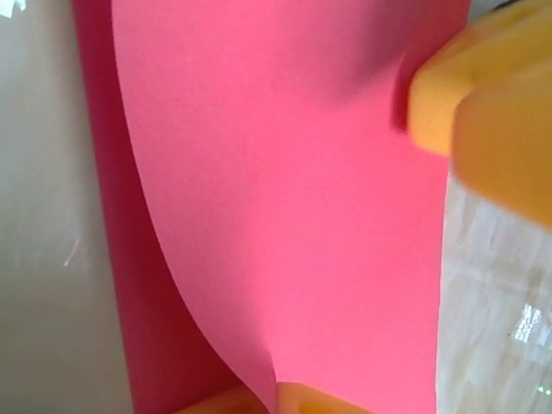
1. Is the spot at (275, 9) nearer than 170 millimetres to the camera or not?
yes
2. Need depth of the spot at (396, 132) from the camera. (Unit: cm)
Estimated at 11.4 centimetres.
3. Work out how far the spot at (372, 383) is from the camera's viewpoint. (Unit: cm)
The camera is 12.6 centimetres from the spot at (372, 383).
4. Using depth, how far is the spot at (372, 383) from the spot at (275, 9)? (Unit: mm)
About 91 millimetres.
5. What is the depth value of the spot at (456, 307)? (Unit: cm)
Depth: 16.5 centimetres.
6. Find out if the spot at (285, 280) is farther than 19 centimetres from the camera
no
